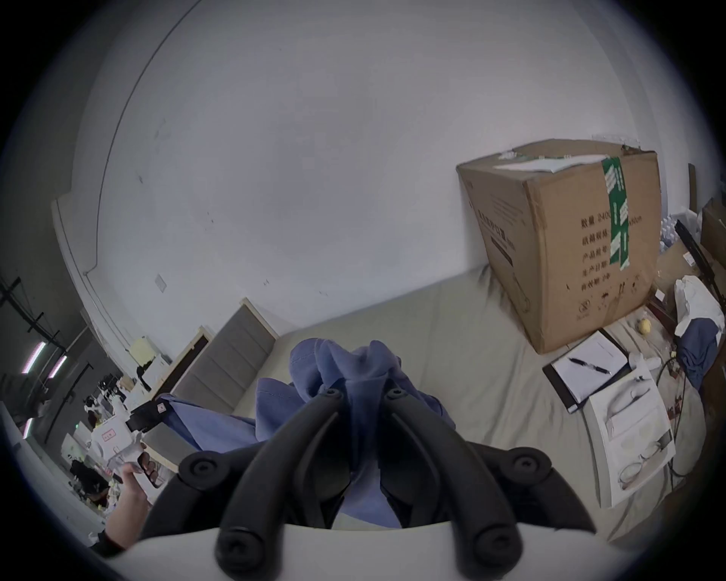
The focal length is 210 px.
Pixel (x=511, y=356) sits 54 centimetres from the camera.
Pixel (x=223, y=308) sits 155 centimetres from the camera.
Pixel (x=312, y=230) sits 107 centimetres from the camera.
